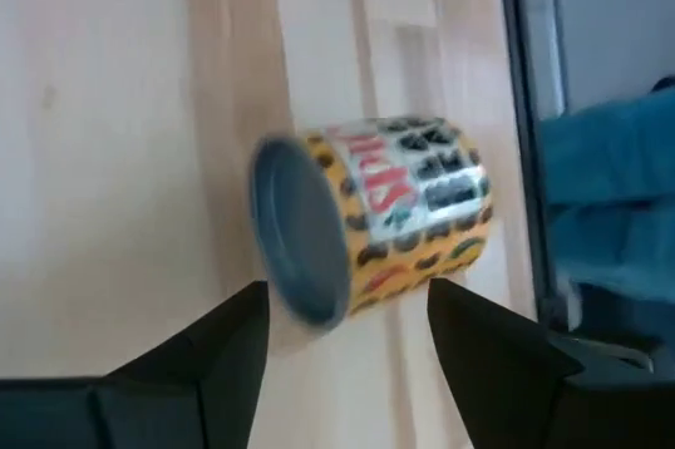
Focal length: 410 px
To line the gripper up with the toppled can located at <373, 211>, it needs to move 0.7 cm to the right.
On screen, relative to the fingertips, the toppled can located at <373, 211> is higher.
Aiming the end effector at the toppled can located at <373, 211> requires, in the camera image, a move up.
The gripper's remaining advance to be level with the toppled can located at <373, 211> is 0.9 cm.
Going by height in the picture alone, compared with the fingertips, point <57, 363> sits lower.
